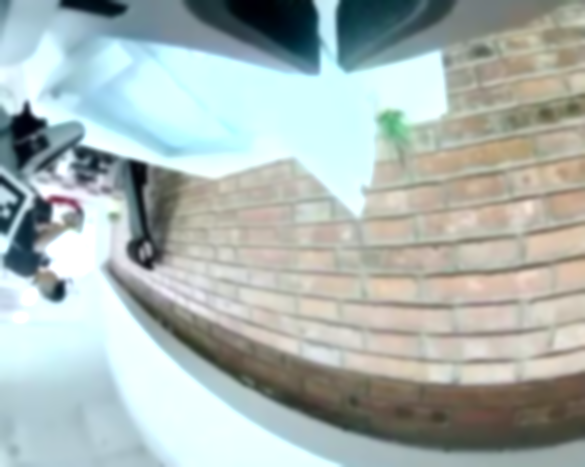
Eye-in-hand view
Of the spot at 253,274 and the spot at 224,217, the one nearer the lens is the spot at 253,274.
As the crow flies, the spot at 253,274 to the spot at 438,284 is 488 millimetres.
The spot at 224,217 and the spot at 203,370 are 529 millimetres apart.
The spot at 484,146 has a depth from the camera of 281 millimetres.
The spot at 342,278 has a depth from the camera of 483 millimetres.
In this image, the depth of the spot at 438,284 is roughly 356 millimetres.
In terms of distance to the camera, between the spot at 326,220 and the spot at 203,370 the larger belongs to the spot at 203,370.
